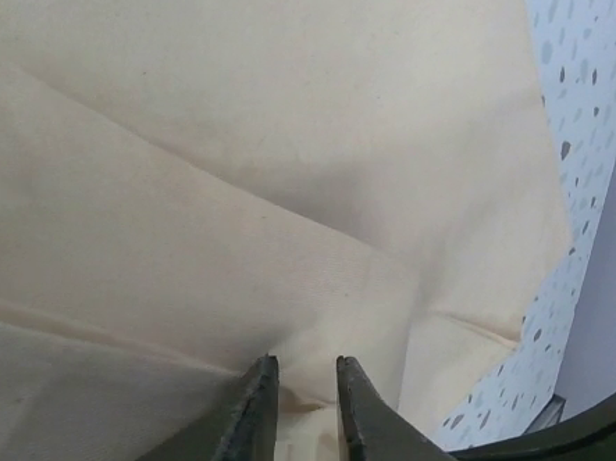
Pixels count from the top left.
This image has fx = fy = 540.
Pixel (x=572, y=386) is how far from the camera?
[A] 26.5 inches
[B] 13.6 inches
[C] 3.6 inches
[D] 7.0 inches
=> A
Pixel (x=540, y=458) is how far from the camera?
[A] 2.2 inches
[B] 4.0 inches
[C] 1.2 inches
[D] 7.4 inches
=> D
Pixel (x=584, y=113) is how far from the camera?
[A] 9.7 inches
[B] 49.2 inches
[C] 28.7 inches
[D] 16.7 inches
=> D
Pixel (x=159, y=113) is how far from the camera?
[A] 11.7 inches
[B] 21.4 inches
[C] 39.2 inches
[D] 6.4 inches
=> D
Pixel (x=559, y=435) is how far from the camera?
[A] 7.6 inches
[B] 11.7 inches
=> A
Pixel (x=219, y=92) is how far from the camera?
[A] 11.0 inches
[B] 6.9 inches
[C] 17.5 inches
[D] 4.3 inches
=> B
